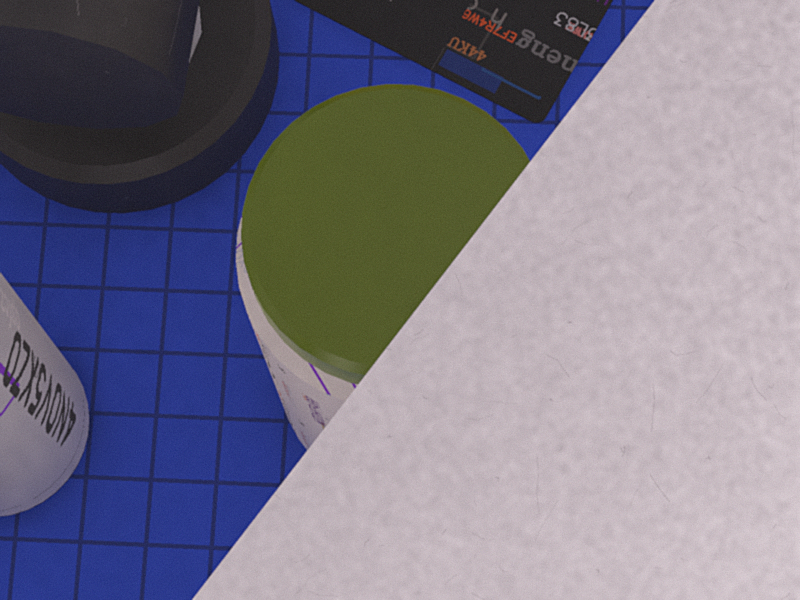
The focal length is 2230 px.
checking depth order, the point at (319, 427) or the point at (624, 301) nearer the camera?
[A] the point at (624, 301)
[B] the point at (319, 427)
A
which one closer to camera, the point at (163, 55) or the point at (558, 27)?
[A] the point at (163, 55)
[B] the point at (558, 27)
A
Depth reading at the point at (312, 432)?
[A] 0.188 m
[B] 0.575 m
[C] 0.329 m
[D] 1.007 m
B
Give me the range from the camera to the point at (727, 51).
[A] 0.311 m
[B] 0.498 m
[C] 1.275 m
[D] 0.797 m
A
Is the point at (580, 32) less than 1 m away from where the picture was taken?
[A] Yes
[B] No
A
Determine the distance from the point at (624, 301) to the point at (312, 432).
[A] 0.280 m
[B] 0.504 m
A
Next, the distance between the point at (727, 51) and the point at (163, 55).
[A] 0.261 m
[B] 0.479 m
A
